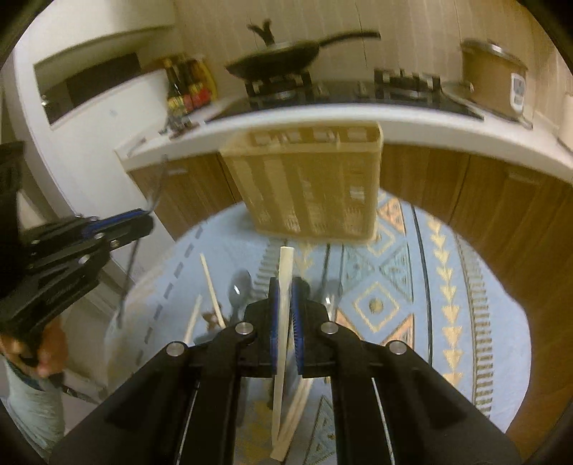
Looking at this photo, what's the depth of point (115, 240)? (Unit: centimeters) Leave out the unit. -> 11.8
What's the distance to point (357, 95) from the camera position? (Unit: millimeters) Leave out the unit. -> 426
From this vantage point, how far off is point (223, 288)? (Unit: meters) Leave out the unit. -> 0.289
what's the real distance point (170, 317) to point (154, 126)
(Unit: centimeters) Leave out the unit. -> 76.0
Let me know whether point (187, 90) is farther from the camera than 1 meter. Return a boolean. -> false
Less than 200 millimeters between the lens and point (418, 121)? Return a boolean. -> false
